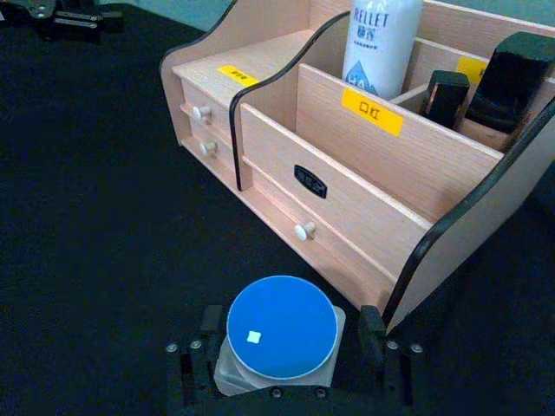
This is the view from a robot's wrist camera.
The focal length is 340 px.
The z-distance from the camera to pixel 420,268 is 16.3 cm.
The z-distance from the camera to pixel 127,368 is 20.4 cm.
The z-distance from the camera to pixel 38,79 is 48.7 cm.
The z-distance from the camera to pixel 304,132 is 29.3 cm.
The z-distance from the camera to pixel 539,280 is 24.2 cm.
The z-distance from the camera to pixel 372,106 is 22.4 cm.
